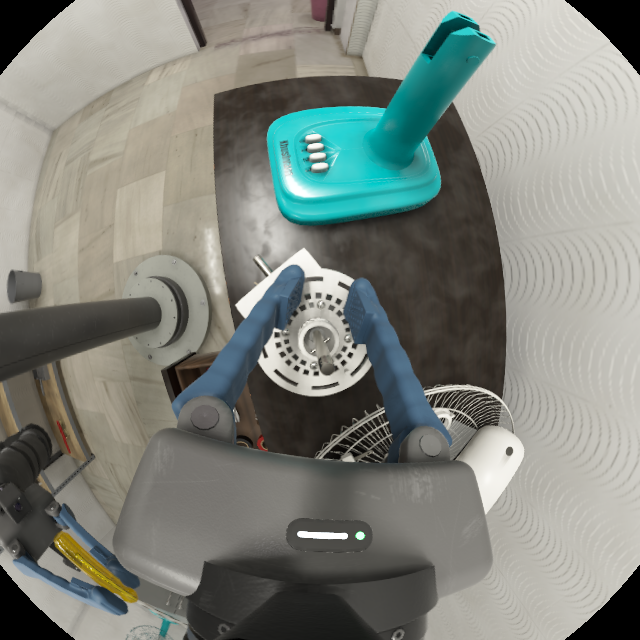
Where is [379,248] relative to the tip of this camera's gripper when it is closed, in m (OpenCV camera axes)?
(0.078, -0.078, 0.143)

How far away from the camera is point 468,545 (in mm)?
34

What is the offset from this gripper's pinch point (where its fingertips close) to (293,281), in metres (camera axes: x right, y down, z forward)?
(-0.020, -0.004, -0.024)

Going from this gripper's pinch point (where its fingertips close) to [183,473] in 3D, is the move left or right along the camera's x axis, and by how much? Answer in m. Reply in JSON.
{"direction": "left", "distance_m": 0.035}

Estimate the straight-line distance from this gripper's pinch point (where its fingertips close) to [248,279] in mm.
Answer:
173

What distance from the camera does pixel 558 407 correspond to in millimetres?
294

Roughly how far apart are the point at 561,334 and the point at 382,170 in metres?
0.444

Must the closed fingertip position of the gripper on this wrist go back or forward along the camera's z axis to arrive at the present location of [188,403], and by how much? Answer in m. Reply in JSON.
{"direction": "back", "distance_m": 0.108}

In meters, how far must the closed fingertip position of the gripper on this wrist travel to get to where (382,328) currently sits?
0.060

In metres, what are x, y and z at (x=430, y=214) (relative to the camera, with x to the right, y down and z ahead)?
(0.167, -0.159, 0.316)

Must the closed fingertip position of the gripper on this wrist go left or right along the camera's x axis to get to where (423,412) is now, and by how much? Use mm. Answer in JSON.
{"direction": "right", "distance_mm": 38}

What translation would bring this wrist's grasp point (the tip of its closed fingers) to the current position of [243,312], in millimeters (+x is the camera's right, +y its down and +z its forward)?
(-66, 14, 16)

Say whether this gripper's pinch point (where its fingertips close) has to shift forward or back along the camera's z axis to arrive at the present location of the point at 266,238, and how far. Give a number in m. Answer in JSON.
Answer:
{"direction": "forward", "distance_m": 0.132}

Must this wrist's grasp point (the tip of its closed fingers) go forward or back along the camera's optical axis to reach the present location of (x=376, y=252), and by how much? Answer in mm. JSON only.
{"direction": "forward", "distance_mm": 143}

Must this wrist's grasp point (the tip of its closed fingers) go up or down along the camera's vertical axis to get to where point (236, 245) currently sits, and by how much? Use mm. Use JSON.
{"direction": "up", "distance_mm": 81}

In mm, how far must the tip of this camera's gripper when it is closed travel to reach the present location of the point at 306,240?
162

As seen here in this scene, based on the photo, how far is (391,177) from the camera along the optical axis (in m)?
0.268

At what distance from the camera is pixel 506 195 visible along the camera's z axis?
39.1 centimetres

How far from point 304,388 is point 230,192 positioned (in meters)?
0.280

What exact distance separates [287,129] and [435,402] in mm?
460
